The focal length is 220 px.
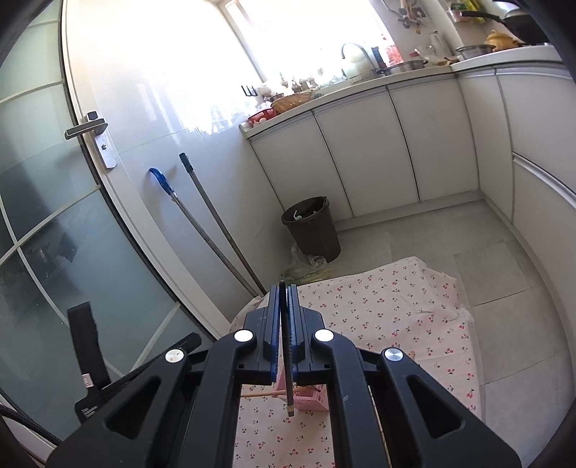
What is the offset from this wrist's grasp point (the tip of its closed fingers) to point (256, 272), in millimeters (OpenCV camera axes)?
(-127, 121, 887)

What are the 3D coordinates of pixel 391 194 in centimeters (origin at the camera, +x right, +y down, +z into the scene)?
(58.6, -23.7, 109.8)

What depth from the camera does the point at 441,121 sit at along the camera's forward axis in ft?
2.531

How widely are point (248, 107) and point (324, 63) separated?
0.715 m

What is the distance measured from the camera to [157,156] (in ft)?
2.130

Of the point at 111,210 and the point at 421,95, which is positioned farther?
the point at 421,95

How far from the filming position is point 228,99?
107.6 centimetres

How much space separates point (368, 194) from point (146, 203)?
1058mm

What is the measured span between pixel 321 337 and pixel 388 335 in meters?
0.410

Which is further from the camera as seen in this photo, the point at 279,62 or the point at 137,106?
the point at 279,62

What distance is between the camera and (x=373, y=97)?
0.841 meters

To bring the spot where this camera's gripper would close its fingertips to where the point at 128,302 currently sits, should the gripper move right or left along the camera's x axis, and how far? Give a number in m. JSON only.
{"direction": "left", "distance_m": 0.359}

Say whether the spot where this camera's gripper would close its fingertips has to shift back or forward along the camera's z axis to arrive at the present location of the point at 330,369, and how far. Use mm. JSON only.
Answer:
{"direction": "back", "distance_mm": 65}

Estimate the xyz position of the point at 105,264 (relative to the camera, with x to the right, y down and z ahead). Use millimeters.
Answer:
(-398, 58, 373)

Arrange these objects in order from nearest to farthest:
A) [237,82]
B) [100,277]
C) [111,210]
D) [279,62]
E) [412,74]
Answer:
[100,277] → [111,210] → [412,74] → [237,82] → [279,62]

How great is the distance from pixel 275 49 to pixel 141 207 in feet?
5.588

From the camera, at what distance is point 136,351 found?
14.86 inches

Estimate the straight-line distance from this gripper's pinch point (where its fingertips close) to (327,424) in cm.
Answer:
34.9

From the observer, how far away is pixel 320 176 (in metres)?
1.175

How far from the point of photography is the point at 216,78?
100.5cm

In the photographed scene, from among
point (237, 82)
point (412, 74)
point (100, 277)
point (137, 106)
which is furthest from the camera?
point (237, 82)

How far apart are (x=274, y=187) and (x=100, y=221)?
1033 millimetres

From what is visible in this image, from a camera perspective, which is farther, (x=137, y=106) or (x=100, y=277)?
(x=137, y=106)

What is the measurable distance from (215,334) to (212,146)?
78.2cm

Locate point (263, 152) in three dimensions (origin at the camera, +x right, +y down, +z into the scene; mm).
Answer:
(-118, -487, 1200)

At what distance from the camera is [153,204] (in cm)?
61.6

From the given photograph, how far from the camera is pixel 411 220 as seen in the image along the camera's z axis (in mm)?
1117
